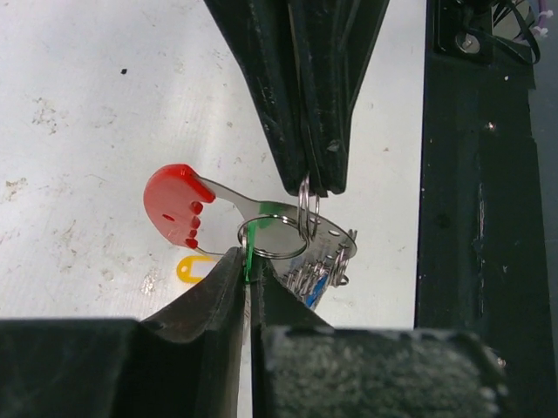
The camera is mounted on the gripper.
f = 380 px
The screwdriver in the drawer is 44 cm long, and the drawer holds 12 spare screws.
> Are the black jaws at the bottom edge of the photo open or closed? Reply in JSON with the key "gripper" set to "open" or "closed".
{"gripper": "closed"}
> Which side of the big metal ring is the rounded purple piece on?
Left, but it's red, not purple
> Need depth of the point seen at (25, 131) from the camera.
0.309 metres
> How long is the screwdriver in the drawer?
The screwdriver in the drawer is 44 cm long.
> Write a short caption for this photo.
Bunch of keys over a white surface
